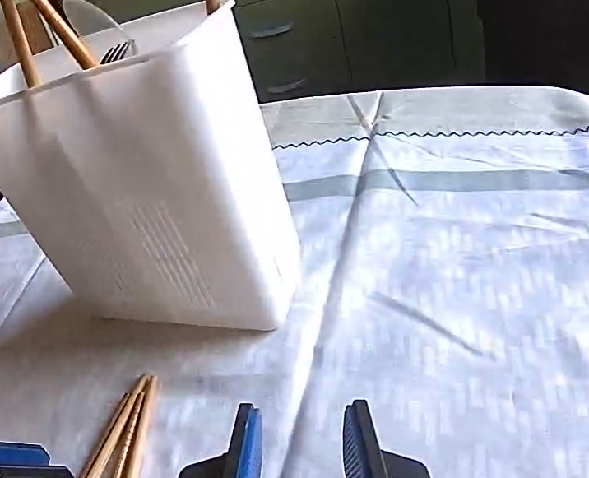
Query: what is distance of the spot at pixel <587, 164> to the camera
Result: I'd say 30.7 cm.
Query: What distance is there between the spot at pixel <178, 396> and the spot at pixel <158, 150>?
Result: Roughly 12.8 cm in a straight line.
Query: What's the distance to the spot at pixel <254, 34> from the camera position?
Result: Roughly 165.1 cm.
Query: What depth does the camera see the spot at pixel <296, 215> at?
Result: About 33.3 cm from the camera.
